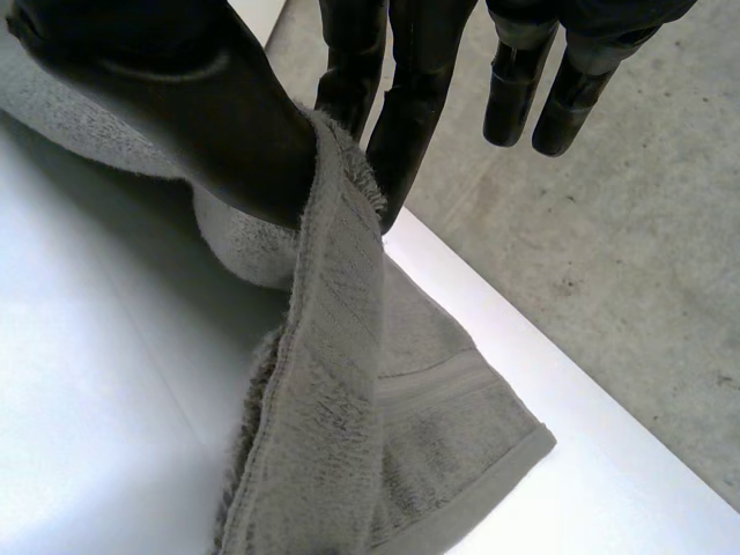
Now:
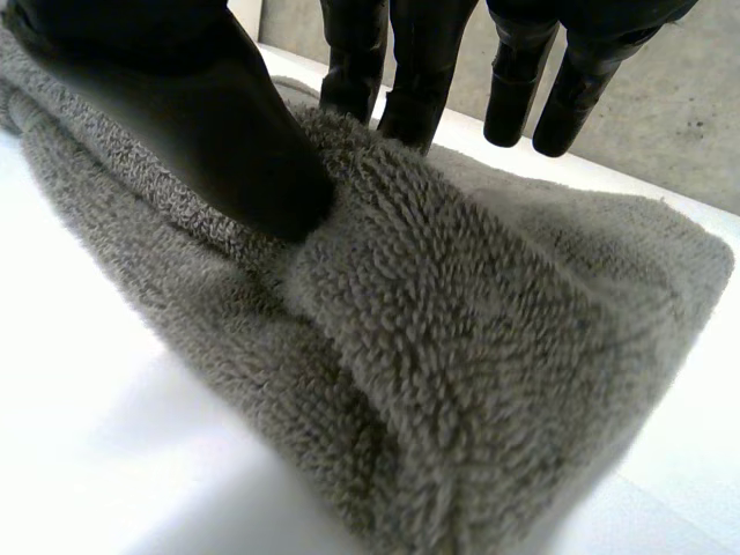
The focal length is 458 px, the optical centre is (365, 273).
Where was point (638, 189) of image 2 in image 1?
[510, 321]
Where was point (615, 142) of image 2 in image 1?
[509, 274]
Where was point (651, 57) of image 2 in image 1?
[551, 218]
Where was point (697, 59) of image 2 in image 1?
[581, 234]
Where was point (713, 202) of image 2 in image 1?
[565, 349]
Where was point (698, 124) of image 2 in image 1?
[570, 284]
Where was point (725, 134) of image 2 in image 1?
[585, 299]
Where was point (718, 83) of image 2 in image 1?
[589, 258]
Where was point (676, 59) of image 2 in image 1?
[567, 228]
